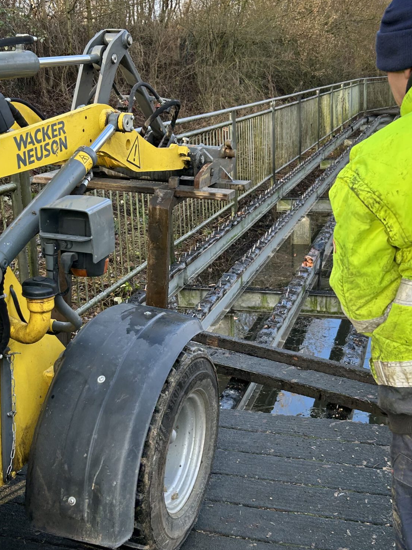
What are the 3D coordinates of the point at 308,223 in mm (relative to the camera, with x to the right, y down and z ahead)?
(1954, -979, 12426)

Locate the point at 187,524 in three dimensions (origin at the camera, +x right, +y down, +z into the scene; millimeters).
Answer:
(-78, 1079, 2854)

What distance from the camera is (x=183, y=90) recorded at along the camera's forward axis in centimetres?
1615

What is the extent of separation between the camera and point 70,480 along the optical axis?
2.39 metres

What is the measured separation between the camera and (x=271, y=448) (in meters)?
3.71

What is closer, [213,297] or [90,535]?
[90,535]

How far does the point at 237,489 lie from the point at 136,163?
1.83 meters

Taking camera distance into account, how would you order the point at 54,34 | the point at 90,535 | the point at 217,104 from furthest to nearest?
the point at 217,104
the point at 54,34
the point at 90,535

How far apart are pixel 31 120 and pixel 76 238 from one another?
908 mm

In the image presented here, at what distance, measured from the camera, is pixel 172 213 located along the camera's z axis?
215 inches

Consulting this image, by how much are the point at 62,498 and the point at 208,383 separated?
949 mm

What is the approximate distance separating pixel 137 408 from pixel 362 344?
560cm

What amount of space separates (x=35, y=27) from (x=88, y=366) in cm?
1052

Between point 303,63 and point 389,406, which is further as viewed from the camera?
point 303,63

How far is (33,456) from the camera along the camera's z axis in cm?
246

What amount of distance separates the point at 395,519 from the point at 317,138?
1579 cm

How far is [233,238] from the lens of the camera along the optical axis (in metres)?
9.27

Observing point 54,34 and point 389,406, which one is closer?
point 389,406

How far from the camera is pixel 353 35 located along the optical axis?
27.3 metres

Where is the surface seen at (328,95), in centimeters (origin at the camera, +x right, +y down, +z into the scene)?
(353, -514, 1876)

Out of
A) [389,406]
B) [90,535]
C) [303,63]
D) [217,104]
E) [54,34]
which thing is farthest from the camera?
[303,63]

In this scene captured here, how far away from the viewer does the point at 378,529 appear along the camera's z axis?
2997 millimetres

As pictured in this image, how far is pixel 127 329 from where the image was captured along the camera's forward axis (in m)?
2.74
